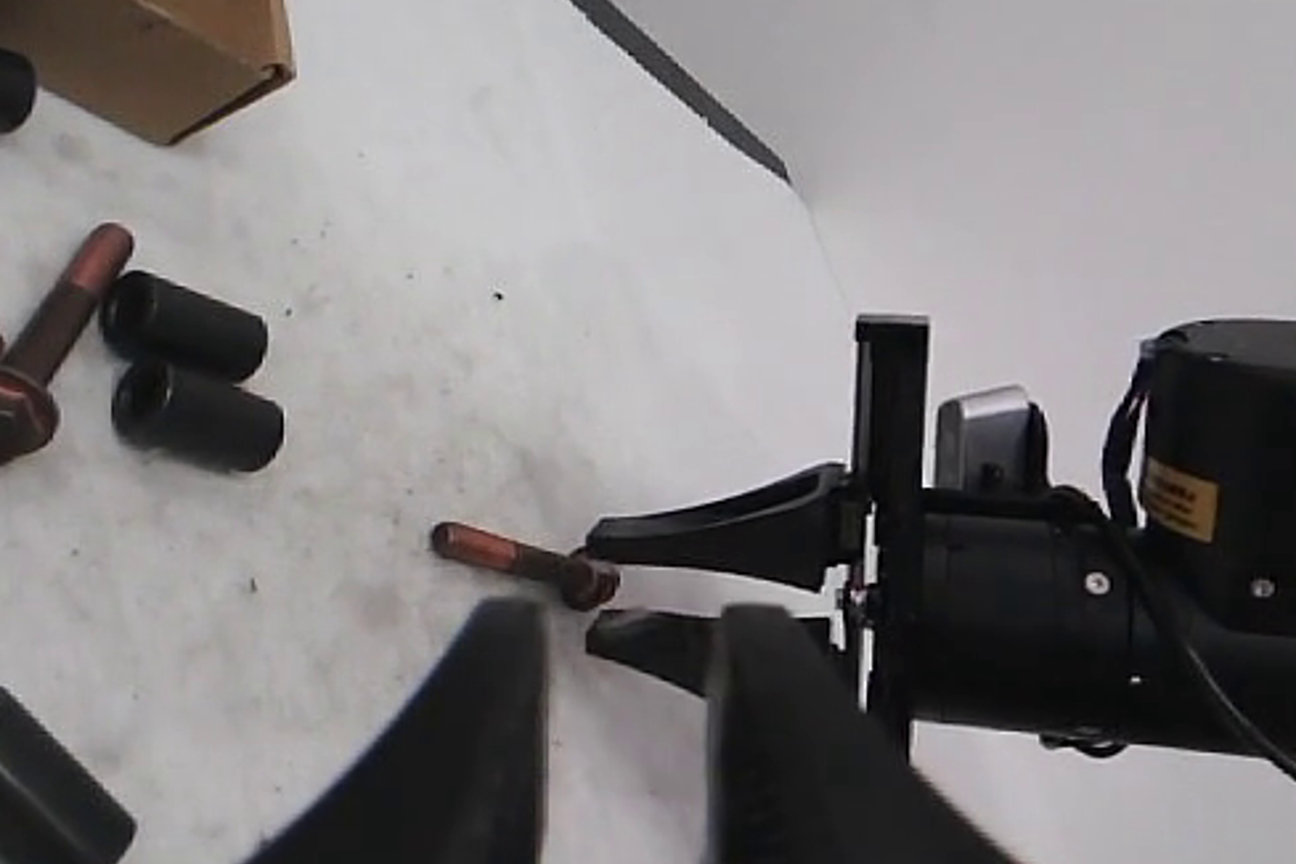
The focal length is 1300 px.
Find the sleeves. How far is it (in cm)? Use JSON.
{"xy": [189, 324], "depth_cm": 29.0}
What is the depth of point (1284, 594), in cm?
31.2
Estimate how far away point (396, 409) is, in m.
0.371
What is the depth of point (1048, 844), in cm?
73.9
